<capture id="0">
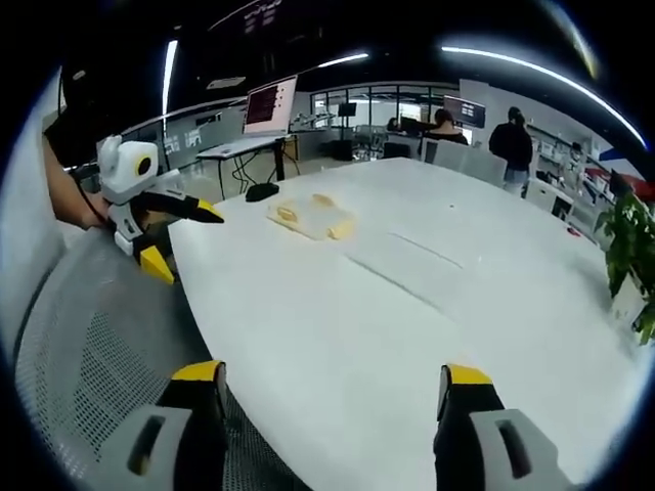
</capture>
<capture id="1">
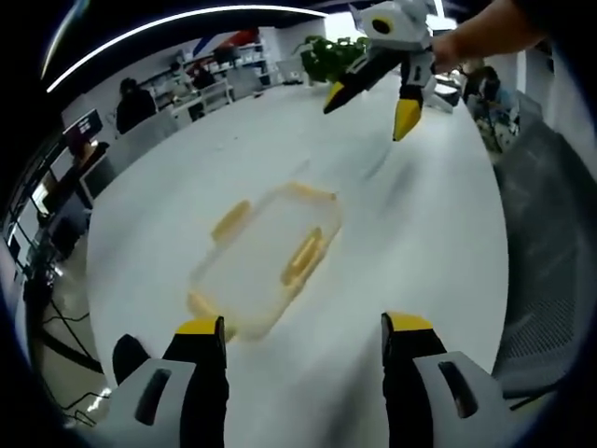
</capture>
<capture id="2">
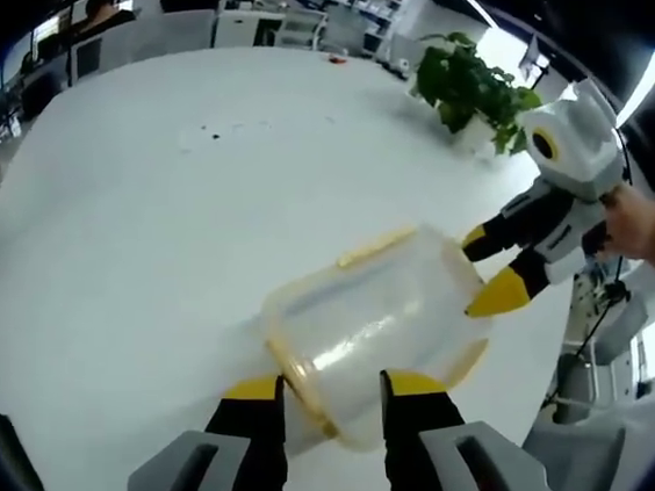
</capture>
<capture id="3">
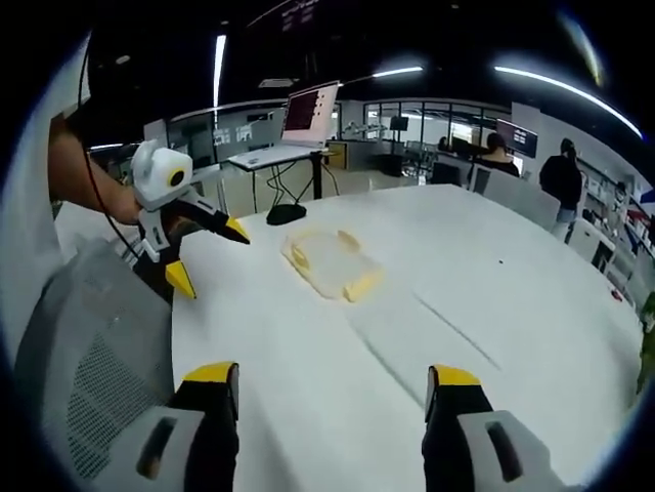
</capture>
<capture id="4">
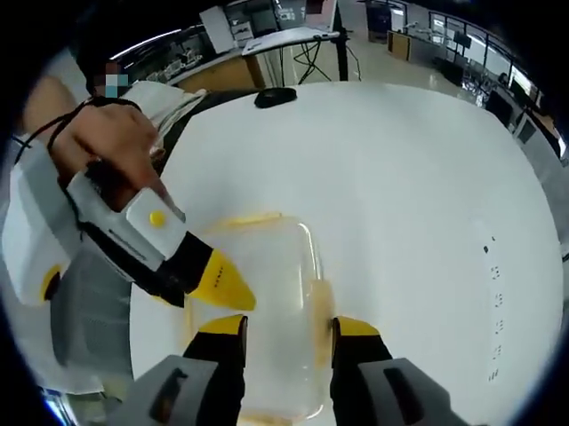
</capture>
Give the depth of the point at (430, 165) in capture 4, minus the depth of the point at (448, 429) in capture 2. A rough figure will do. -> 0.18 m
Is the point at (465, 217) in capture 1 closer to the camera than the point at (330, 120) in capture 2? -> yes
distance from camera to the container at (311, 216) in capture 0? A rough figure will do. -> 0.44 m
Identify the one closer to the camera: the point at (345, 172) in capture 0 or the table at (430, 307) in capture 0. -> the table at (430, 307) in capture 0
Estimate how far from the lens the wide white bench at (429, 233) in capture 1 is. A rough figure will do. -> 0.19 m
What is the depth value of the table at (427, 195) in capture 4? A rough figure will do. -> 0.21 m
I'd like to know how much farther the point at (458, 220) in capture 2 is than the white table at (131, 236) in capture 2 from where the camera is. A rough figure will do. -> 0.17 m
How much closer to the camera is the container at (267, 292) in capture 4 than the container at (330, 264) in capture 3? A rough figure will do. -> 0.15 m
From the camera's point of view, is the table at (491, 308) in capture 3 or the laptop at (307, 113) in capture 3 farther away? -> the laptop
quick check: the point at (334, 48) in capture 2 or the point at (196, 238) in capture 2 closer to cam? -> the point at (196, 238) in capture 2
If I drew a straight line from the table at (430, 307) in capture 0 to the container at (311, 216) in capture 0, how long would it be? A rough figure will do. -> 0.30 m
